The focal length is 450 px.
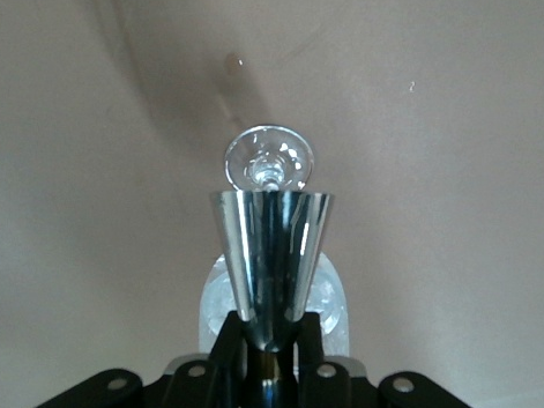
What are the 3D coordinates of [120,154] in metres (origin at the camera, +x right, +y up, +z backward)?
(-0.113, 0.038, -0.342)

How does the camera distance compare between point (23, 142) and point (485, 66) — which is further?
point (23, 142)

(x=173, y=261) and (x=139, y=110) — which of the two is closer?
(x=139, y=110)

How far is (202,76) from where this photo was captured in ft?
1.00

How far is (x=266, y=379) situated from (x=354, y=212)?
0.26 metres

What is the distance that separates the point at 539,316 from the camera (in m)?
0.48

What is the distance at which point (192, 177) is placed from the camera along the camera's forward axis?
1.170 ft

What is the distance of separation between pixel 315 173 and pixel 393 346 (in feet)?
0.85

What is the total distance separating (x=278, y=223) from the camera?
0.431 feet

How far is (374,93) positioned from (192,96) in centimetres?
12.9

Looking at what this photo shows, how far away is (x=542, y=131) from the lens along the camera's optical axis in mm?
335

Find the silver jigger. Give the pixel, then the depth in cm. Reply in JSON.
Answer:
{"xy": [270, 264], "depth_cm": 13.3}

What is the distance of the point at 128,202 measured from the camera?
37.1 centimetres

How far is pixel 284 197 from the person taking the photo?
0.431ft

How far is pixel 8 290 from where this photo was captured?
1.410 ft

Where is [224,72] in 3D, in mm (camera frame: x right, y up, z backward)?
(-32, 90, -303)

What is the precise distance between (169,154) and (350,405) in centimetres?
27.1

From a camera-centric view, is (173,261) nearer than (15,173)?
No
